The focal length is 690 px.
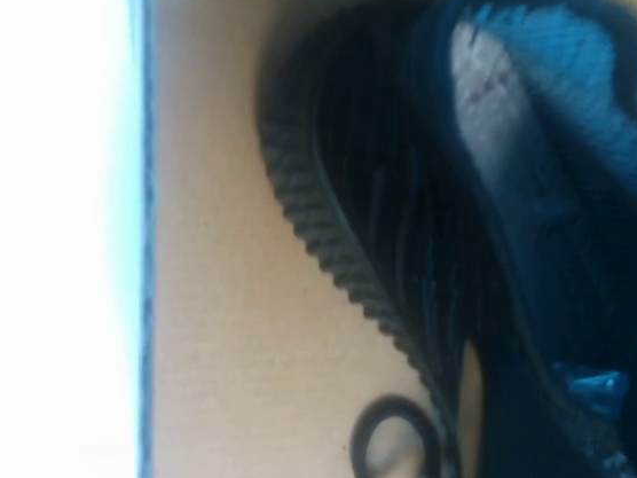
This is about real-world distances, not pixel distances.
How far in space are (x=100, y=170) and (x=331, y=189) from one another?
0.226 feet

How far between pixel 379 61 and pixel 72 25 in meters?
0.092

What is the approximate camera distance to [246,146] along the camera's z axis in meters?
0.211

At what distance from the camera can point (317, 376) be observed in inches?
8.58

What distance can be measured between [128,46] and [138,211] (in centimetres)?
5.0

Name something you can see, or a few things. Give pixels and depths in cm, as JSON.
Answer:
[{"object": "box floor", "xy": [237, 346], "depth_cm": 21.1}]

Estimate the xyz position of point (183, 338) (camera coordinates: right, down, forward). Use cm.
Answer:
(-4.1, 3.0, 20.7)

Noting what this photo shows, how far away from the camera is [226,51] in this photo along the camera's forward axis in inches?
8.38

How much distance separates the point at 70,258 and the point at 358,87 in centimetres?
10.1

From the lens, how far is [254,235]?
0.211 meters

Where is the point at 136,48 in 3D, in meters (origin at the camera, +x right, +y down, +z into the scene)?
(-0.054, -0.057, 0.208)

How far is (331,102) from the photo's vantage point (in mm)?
213

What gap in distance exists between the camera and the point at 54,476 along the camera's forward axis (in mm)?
196

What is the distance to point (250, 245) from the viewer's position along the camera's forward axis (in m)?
0.211

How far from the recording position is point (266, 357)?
21.4 cm
